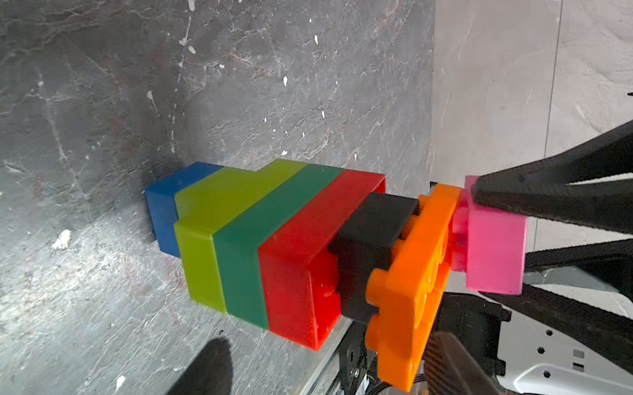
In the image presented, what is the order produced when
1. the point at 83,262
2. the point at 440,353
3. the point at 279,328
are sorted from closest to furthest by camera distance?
the point at 440,353 < the point at 279,328 < the point at 83,262

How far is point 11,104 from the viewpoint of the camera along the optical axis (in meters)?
0.124

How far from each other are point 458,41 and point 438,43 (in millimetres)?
34

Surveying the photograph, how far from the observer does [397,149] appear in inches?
18.76

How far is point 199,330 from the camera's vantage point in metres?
0.217

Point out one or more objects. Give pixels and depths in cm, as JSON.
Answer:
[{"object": "lime brick", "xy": [204, 238], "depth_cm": 13.0}]

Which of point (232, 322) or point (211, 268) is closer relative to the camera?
point (211, 268)

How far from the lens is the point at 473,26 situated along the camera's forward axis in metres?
0.582

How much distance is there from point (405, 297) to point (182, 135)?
0.447 ft

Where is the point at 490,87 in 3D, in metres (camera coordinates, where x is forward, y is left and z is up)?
(0.603, -0.298, 0.178)

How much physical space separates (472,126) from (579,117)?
159 mm

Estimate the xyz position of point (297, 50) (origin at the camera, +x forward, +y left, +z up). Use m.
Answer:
(0.253, 0.013, 0.098)

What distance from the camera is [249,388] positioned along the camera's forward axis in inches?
10.57

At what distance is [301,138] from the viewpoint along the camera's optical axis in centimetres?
27.5

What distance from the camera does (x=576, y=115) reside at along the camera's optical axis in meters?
0.557

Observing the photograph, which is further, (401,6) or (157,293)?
(401,6)

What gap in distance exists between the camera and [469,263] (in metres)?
0.134

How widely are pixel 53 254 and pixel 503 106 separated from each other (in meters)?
0.643
